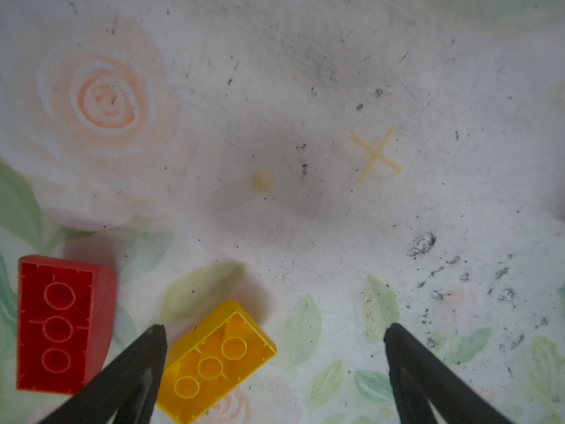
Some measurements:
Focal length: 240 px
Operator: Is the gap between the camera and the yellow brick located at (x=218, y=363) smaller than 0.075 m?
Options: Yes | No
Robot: No
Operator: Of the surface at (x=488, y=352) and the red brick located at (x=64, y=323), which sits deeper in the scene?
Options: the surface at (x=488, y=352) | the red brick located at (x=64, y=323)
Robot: the surface at (x=488, y=352)
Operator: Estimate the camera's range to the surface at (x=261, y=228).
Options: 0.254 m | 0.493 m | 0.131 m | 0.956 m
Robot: 0.131 m
